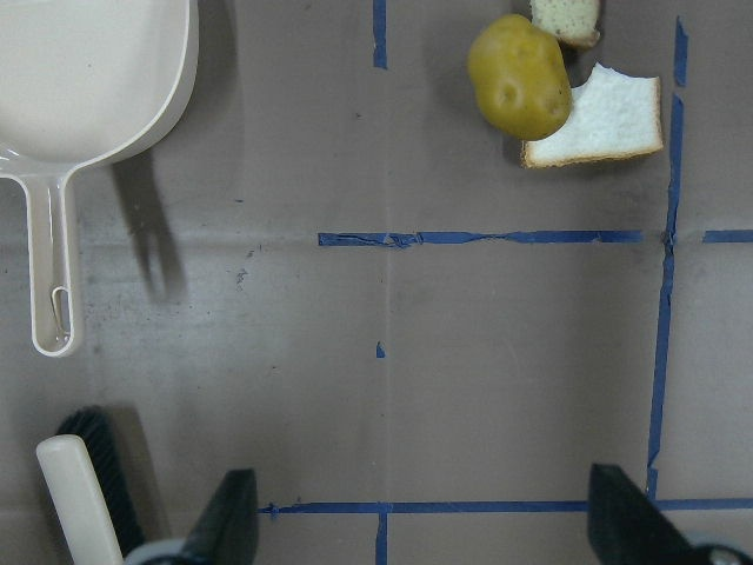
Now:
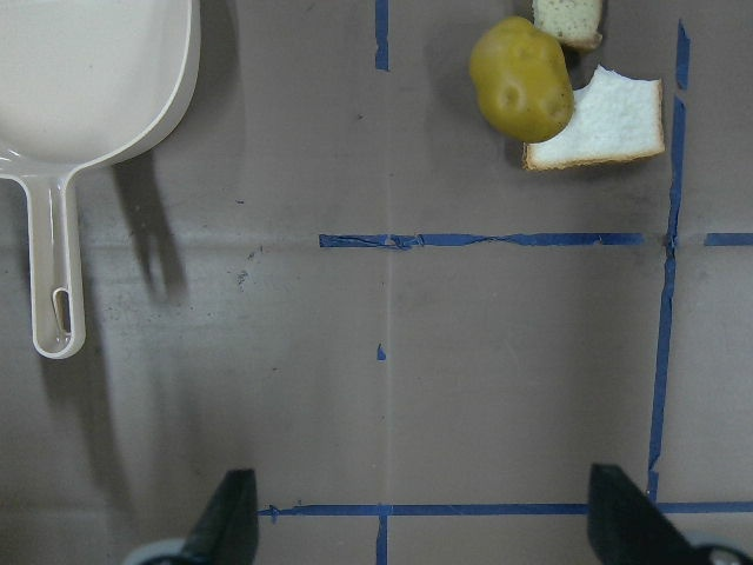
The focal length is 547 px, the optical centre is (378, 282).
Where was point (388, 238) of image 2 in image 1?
[387, 236]
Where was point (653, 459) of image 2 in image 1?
[652, 456]
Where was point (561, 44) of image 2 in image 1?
[559, 41]
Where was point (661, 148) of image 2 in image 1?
[660, 146]
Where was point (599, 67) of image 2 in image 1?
[597, 65]
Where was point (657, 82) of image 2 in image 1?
[654, 80]
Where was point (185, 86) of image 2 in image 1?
[183, 85]
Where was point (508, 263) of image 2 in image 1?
[507, 260]
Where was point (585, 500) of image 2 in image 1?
[585, 498]
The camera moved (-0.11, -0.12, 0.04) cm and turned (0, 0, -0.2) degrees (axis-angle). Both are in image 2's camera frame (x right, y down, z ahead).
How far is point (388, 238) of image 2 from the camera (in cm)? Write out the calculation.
Match in image 1: (387, 236)
Lens distortion: small
Without the rotation = (387, 236) rotated by (0, 0, 0.2) degrees = (387, 236)
Shift in y = 236 − 238 = -2 px, too small to triangulate
Depth ≈ 44.9 cm
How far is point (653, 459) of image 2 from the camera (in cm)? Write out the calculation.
Match in image 1: (652, 456)
Lens distortion: small
Without the rotation = (652, 456) rotated by (0, 0, 0.2) degrees = (651, 457)
Shift in x = 651 − 653 = -2 px, too small to triangulate
Depth ≈ 47.6 cm
